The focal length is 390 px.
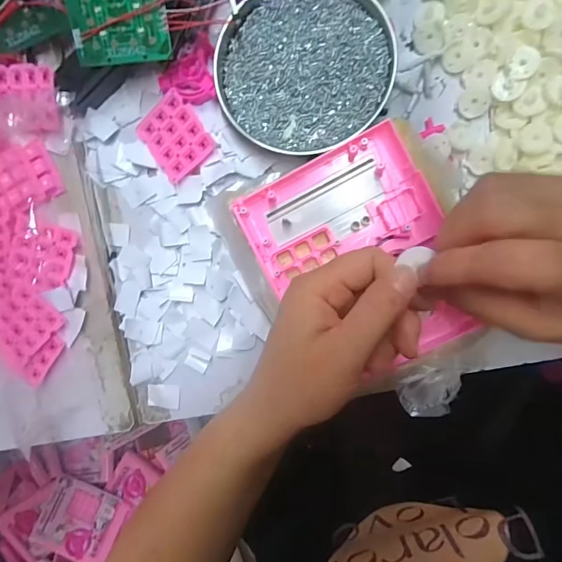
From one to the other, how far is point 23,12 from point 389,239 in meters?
0.335

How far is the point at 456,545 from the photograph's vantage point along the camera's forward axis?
21.3 centimetres

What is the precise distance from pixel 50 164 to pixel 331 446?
0.386 meters

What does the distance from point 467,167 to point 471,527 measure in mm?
250

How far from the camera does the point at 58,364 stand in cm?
34.5

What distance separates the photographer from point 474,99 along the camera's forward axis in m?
0.309

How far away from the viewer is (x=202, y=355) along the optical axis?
0.343 meters

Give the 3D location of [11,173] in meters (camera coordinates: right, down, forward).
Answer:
(-0.230, -0.092, 0.330)

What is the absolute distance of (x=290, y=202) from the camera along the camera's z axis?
304 millimetres

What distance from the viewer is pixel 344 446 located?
16.52 inches

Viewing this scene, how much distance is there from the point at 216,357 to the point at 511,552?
0.781ft

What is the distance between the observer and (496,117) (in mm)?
307

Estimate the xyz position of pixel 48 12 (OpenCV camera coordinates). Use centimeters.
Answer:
(-18.3, -21.1, 30.3)

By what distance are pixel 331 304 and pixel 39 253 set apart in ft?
0.879

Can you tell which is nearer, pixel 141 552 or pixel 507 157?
pixel 141 552

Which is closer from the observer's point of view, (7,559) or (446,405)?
(446,405)

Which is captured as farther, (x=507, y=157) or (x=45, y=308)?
(x=45, y=308)

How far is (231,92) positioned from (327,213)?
5.08 inches

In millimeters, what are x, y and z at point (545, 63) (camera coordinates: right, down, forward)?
(195, -161, 291)

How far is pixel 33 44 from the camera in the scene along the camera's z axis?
32.4 cm

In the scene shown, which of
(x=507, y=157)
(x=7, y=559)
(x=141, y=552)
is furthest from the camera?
(x=7, y=559)

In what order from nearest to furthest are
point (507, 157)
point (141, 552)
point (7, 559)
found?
1. point (141, 552)
2. point (507, 157)
3. point (7, 559)

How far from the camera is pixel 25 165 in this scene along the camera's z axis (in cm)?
32.8
